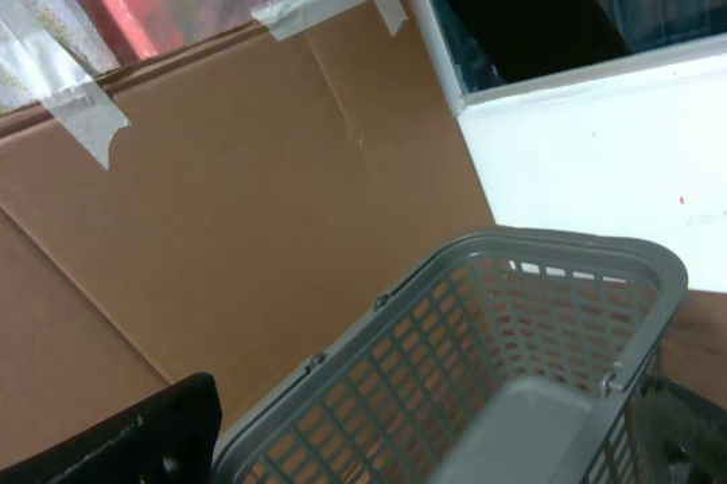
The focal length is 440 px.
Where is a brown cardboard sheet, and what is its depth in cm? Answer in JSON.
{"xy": [287, 186], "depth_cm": 56.9}
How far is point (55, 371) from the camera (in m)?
0.41
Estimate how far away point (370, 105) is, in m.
0.66
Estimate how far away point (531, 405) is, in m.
0.60
